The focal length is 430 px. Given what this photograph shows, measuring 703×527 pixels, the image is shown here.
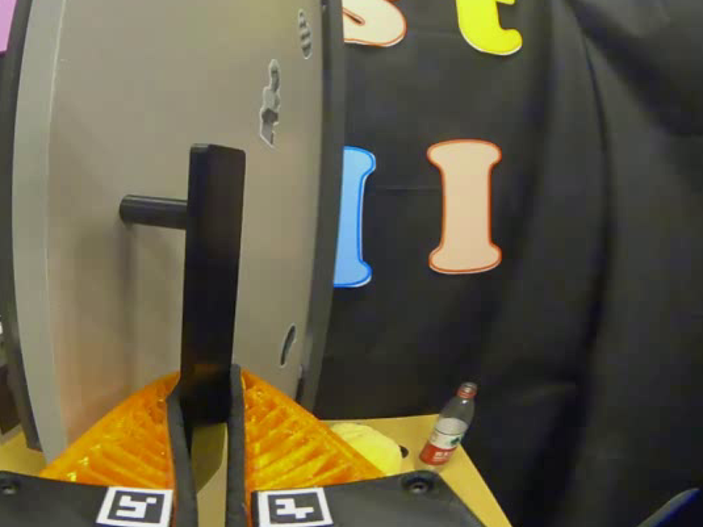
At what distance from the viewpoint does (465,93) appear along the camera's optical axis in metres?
0.56

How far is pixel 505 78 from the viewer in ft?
1.89

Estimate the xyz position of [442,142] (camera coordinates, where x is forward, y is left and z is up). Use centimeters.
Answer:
(57.1, -13.3, 18.3)

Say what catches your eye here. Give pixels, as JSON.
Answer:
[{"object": "grey shoe cabinet door", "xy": [142, 146]}, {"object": "red label", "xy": [450, 427]}, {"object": "black vertical bar handle", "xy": [212, 264]}]

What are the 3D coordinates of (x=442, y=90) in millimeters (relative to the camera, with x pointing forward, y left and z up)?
(554, -142, 266)

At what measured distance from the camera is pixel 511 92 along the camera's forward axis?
0.58 m

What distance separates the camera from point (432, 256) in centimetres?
60.9

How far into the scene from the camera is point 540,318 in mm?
681

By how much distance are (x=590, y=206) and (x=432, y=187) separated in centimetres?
31.1

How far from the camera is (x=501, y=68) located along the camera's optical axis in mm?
569

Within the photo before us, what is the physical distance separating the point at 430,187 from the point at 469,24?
0.955 feet

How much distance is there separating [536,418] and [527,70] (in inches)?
27.47

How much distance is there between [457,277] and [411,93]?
0.988 feet

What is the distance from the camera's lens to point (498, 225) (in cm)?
61.6

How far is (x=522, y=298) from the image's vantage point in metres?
0.66
